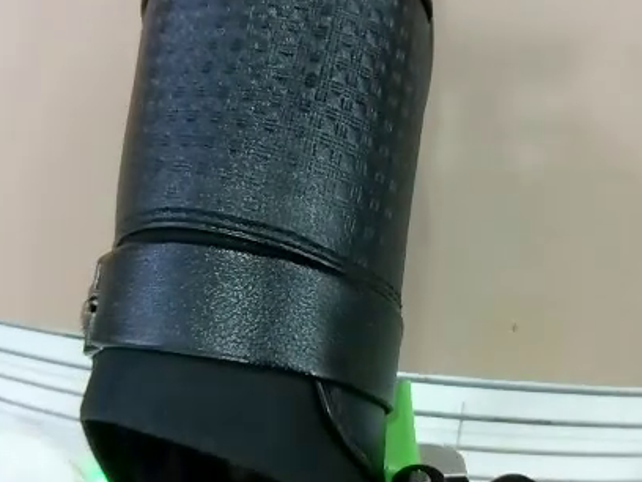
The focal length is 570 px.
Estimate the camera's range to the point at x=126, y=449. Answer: Roughly 10.9cm.
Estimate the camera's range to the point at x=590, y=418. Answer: Roughly 40.9cm.
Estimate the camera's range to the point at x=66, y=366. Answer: Roughly 48.9cm.
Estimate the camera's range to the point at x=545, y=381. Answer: Roughly 26.4cm.
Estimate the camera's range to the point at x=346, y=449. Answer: Roughly 9.7cm.
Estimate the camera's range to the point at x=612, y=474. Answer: Roughly 41.9cm.
